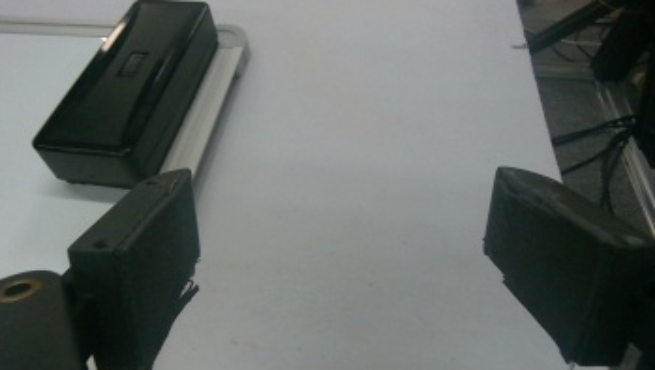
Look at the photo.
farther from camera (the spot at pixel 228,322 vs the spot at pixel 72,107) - the spot at pixel 72,107
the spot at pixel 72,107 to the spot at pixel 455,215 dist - 0.191 m
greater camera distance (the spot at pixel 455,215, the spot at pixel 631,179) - the spot at pixel 631,179
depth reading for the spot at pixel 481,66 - 0.269 m
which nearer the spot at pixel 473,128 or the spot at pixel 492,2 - the spot at pixel 473,128
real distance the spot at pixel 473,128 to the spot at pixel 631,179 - 1.166 m
